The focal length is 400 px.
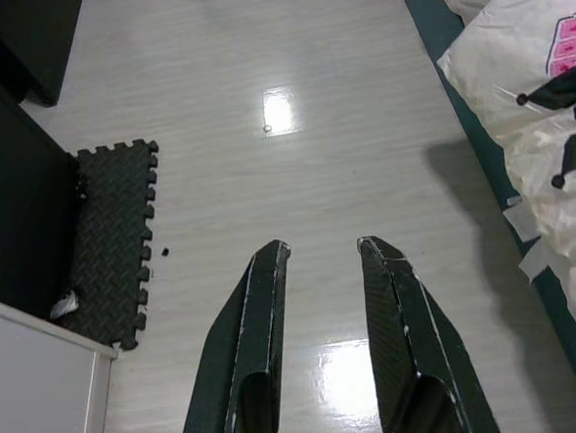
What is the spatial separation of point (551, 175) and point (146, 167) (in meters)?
0.88

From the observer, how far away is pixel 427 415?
0.232 feet

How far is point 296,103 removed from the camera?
112.0 cm

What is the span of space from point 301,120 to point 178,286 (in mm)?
530

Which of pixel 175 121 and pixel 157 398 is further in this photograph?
pixel 175 121

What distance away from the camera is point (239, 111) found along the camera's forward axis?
113.2 cm

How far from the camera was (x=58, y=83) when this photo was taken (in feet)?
4.12

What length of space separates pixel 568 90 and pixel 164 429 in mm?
846

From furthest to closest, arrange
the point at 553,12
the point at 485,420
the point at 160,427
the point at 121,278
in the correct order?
the point at 121,278, the point at 160,427, the point at 553,12, the point at 485,420

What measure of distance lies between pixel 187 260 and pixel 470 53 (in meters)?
0.68

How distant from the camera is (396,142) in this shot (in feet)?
3.26

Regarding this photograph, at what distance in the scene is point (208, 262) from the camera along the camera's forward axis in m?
0.89

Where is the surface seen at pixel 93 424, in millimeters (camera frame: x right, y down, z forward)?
(-352, 376, 742)

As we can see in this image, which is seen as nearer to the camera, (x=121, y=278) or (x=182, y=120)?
(x=121, y=278)

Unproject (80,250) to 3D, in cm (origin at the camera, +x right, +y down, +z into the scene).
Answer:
(-47.0, 7.7, 92.5)

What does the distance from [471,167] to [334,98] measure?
41.1 cm

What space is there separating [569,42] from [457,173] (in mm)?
442

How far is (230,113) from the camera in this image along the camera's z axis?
44.53 inches

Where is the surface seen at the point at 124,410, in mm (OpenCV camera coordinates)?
(-311, 370, 779)

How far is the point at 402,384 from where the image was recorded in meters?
0.07

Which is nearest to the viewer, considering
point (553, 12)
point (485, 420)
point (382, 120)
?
point (485, 420)

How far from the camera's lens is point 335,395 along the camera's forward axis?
71.8 centimetres
